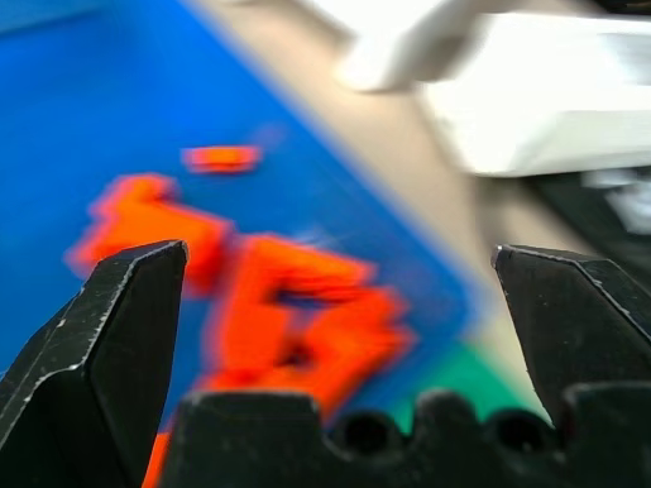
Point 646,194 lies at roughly 34.0 centimetres from the camera.
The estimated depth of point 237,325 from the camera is 21.9 centimetres.
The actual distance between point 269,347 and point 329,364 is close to 2.7 centimetres.
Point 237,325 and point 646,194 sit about 29.1 centimetres from each other.
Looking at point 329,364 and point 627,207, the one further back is point 627,207.
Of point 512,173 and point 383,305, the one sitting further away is point 512,173.
